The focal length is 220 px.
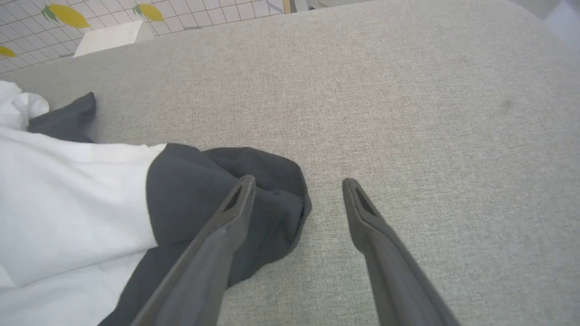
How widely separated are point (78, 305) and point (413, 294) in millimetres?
216

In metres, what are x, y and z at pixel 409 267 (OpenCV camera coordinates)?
(0.034, 0.030, 0.064)

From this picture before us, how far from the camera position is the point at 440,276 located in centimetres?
14.3

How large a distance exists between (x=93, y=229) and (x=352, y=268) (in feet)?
0.535

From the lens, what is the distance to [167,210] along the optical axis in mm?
124

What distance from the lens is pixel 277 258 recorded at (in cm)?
14.9

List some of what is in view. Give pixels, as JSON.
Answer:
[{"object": "sleeve", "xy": [226, 189]}]

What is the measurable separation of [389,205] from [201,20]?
84.3cm

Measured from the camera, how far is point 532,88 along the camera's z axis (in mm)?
202

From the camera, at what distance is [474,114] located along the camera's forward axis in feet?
0.629

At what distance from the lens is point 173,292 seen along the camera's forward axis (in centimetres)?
5.6

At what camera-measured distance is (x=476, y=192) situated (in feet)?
0.537

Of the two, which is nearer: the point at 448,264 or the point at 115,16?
the point at 448,264

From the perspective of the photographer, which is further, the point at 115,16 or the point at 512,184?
the point at 115,16

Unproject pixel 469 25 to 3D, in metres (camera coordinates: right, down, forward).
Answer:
(0.202, -0.156, 0.246)

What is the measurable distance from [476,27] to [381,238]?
0.304 meters

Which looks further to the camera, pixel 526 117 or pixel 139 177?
pixel 526 117

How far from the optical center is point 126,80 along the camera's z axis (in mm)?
251
